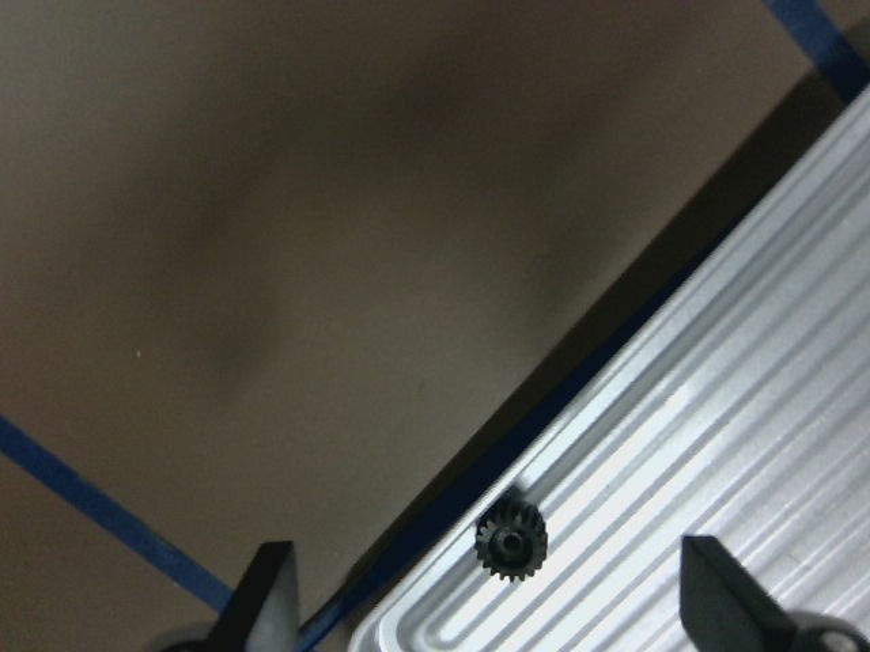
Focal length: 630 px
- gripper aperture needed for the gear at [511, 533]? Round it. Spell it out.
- two centimetres
